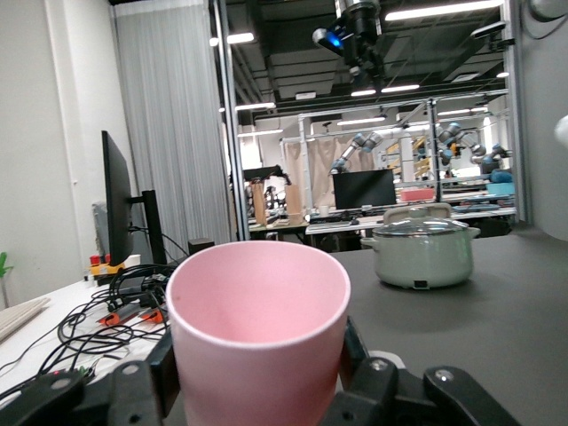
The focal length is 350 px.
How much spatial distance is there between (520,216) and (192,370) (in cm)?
163.3

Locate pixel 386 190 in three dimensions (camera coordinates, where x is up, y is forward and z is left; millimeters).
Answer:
(232, 3024, -876)

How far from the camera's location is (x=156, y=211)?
1080 mm

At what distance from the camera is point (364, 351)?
126mm

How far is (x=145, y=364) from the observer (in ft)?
0.38

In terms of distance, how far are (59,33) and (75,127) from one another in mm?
588

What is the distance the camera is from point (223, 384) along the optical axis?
101mm

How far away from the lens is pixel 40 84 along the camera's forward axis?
7.018ft

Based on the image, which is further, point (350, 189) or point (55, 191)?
point (350, 189)

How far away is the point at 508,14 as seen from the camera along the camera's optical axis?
4.341 feet

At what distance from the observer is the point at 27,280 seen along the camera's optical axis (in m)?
2.22

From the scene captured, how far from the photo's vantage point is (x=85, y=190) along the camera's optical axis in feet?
7.13

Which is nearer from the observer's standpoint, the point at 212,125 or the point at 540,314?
the point at 540,314

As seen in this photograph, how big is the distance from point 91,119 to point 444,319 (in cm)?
241.5

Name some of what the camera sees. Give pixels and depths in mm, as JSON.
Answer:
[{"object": "pot", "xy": [421, 254], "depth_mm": 806}, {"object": "pink cup", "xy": [257, 328], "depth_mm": 159}]

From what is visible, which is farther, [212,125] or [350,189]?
[350,189]

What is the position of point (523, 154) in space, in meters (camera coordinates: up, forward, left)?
(0.249, 1.372, -0.951)

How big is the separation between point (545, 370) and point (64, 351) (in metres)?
0.83
